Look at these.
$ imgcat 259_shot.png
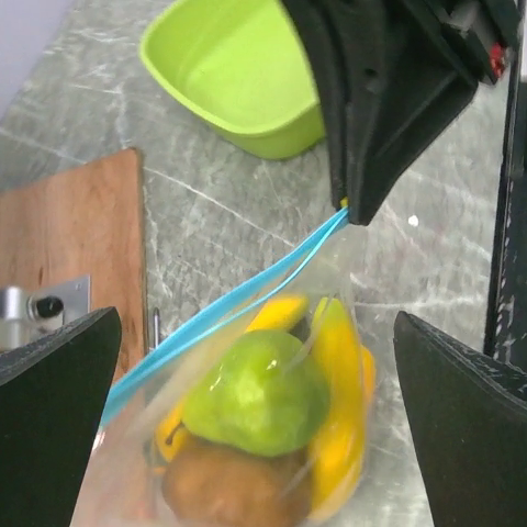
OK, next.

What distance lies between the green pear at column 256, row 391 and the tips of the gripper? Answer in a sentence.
Distance from the claw tips to the green pear at column 256, row 391 is estimated at 0.121 m.
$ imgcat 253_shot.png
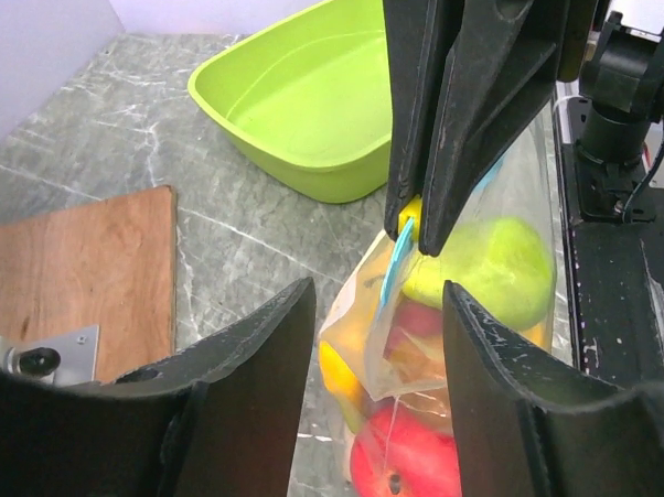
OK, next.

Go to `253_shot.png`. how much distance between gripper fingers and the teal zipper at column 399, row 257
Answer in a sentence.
The separation between the fingertips and the teal zipper at column 399, row 257 measures 0.013 m.
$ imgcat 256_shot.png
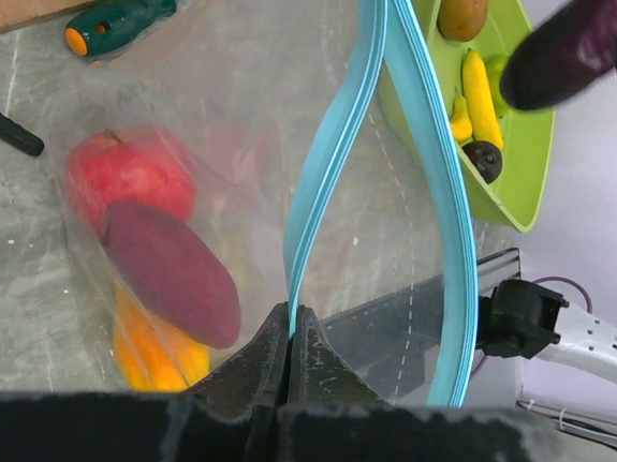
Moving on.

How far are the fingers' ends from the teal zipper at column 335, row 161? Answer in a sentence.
The separation between the fingertips and the teal zipper at column 335, row 161 measures 0.053 m.
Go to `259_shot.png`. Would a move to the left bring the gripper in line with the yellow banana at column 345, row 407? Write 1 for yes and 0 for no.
0
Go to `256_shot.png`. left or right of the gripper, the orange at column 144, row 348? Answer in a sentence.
The orange at column 144, row 348 is positioned to the gripper's left.
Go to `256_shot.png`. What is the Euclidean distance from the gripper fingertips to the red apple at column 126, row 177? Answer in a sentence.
The straight-line distance between the gripper tips and the red apple at column 126, row 177 is 0.179 m.
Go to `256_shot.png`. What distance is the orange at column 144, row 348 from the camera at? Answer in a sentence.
From the look of it, the orange at column 144, row 348 is 0.295 m from the camera.
